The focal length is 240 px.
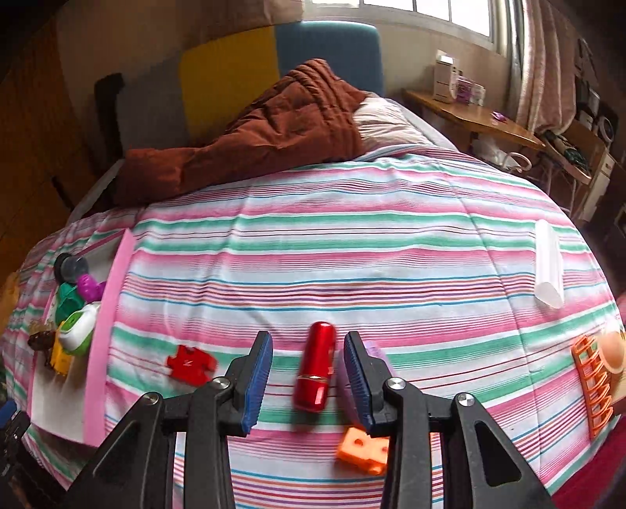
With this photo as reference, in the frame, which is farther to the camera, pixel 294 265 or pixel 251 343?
pixel 294 265

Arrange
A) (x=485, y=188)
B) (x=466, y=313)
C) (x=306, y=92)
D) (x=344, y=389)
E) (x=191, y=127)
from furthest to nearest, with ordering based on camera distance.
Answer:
(x=191, y=127) → (x=306, y=92) → (x=485, y=188) → (x=466, y=313) → (x=344, y=389)

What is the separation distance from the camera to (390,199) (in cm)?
30.2

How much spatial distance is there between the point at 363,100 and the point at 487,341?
594 millimetres

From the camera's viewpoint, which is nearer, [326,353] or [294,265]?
[326,353]

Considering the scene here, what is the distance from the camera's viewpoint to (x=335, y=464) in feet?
0.43

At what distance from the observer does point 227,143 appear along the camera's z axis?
0.33 metres

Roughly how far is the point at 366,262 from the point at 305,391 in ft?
0.48

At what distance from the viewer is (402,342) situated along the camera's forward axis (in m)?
0.19

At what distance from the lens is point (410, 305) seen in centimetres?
20.9

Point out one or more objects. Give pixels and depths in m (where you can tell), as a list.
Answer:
- wooden shelf (473, 115): 0.580 m
- white tube (549, 264)
- orange rack (592, 379)
- orange block (362, 450): 0.120 m
- red lipstick tube (315, 365): 0.164 m
- brown quilt (250, 136): 0.338 m

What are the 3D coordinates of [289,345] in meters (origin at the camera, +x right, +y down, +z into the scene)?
(-0.016, 0.061, 0.197)

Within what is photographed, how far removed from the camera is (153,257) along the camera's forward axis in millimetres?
274

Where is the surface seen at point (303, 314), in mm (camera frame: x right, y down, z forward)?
(-4, 37, 214)

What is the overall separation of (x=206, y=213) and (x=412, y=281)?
28.6cm

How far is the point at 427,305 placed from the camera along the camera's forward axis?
207mm

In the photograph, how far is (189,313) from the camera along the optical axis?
0.732 feet

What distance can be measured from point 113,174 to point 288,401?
1.10 metres
